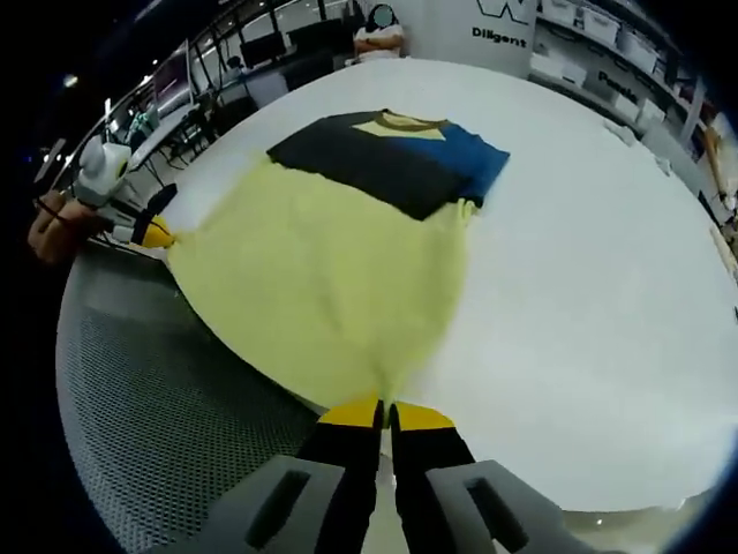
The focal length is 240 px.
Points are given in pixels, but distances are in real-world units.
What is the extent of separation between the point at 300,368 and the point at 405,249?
0.445 feet

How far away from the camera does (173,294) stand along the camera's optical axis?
232 mm

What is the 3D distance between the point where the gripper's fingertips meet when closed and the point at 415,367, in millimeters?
45

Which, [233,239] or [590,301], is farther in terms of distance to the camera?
[233,239]

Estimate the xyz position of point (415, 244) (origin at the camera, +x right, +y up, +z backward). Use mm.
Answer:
(32, 41, -221)

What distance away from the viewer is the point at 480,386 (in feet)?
0.522

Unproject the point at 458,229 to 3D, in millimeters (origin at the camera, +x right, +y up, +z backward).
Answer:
(75, 57, -224)

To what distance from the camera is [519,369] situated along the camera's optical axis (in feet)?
0.524

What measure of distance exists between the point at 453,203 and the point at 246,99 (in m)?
2.656

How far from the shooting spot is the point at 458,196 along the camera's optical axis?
237 mm

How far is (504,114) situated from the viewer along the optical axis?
1.189 feet

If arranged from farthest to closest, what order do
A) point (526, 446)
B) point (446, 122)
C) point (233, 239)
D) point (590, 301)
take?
point (446, 122)
point (233, 239)
point (590, 301)
point (526, 446)

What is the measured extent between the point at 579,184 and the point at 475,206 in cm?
21.7

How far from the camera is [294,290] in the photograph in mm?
209

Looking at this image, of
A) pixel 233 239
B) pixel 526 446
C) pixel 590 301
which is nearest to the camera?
pixel 526 446

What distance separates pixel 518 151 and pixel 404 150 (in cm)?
18.3

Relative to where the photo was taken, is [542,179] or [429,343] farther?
[542,179]

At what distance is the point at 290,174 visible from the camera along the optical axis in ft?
0.982

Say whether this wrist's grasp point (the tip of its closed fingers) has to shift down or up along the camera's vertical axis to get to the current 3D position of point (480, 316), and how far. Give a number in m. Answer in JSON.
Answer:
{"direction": "up", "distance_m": 0.032}

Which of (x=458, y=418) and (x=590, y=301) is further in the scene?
(x=590, y=301)

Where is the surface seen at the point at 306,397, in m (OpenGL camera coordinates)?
(-0.054, -0.079, -0.157)

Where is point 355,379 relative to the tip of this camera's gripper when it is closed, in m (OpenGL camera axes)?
(-0.030, -0.010, -0.040)

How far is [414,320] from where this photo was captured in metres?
0.186

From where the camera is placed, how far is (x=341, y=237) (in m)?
0.233

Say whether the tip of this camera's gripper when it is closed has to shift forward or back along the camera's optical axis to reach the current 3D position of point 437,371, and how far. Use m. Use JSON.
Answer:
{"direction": "forward", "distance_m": 0.041}

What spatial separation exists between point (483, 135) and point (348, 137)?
8.59 inches

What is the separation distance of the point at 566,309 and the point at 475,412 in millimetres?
126
